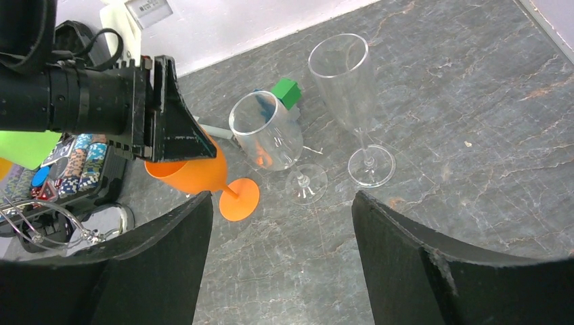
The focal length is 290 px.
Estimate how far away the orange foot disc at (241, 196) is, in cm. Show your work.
Actual size ≈ 7.4 cm
Edge pixels: (225, 217), (254, 182)
Size in pixels = √((254 − 225)² + (217 − 182)²) = 45 px
Distance = focal length × actual size ÷ size in pixels = 290 × 7.4 ÷ 45 = 47.7 cm
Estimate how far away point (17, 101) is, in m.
0.205
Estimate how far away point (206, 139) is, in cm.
32.4
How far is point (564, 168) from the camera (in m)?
0.331
